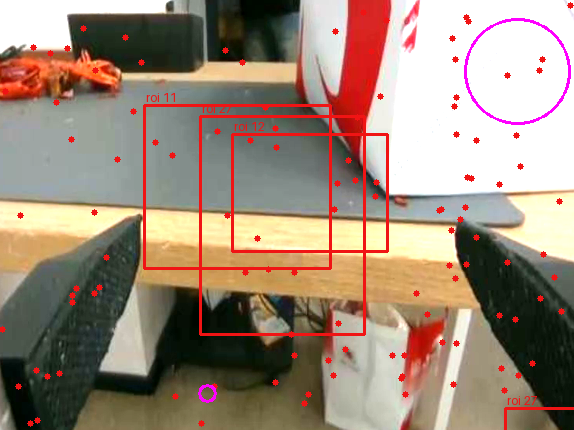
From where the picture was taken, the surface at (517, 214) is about 23.6 centimeters away.
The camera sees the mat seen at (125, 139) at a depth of 34.1 centimeters.
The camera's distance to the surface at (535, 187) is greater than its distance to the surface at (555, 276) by 17.3 centimeters.
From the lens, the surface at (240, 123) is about 38.8 centimeters away.
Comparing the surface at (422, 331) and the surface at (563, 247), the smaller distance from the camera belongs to the surface at (563, 247).
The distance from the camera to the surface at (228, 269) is 20.3 centimeters.
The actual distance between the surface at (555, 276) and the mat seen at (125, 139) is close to 33.4 centimeters.
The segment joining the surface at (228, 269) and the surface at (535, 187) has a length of 21.1 centimeters.
